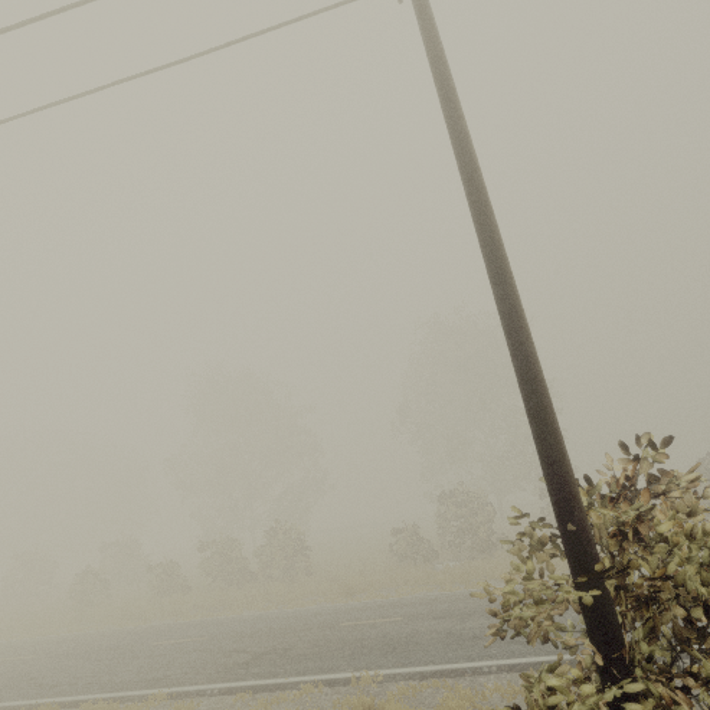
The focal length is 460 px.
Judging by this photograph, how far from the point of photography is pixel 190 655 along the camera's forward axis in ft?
40.6

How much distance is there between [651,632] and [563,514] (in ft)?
3.51

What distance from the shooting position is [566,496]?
14.4ft

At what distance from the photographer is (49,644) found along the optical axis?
16040 mm

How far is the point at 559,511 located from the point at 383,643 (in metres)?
8.98

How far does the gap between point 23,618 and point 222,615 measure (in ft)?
38.4

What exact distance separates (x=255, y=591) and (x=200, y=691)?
459 inches

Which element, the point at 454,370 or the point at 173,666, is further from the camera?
the point at 454,370

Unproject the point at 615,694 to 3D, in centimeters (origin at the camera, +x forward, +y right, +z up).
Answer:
(364, 190, -249)

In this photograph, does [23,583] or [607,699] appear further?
[23,583]

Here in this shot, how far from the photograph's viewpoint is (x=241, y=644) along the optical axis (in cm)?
1282

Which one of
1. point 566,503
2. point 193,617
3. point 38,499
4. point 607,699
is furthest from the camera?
point 38,499

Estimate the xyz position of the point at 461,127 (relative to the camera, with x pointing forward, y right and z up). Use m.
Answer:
(5.53, 1.28, 2.76)

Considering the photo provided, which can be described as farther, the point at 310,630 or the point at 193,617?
the point at 193,617

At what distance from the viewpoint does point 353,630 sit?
12801 millimetres

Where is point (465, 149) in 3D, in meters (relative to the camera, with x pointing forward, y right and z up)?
(5.44, 1.31, 2.45)

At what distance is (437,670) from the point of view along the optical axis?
9633 mm

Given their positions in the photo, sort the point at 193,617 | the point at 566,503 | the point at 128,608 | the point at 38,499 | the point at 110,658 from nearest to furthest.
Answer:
the point at 566,503
the point at 110,658
the point at 193,617
the point at 128,608
the point at 38,499

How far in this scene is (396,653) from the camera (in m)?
10.7

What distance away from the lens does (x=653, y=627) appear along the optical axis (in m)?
4.22
